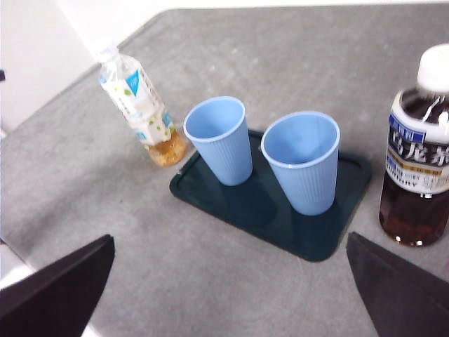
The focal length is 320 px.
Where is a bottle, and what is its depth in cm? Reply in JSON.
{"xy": [123, 78], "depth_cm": 41.9}
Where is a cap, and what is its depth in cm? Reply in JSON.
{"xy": [433, 64], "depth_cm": 20.7}
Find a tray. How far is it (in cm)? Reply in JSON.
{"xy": [255, 206], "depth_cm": 43.0}
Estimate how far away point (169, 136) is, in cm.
51.3
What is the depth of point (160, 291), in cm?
39.4
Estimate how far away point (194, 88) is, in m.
0.680
